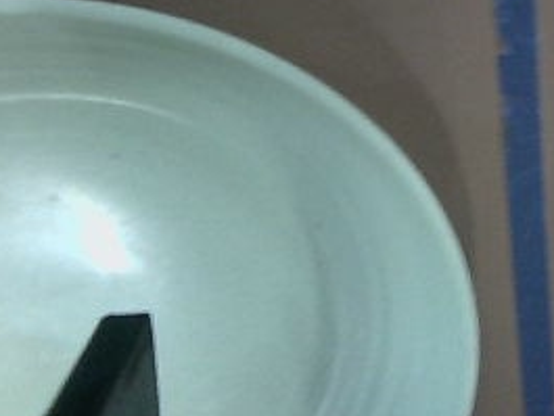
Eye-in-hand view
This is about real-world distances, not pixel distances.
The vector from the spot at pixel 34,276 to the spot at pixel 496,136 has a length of 11.1 centimetres.
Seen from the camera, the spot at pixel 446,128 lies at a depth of 22.8 centimetres.
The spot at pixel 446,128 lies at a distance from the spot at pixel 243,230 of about 5.3 centimetres.
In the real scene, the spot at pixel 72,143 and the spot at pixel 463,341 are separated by 10.0 centimetres, point to point.
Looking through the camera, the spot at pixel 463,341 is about 23.3 centimetres away.
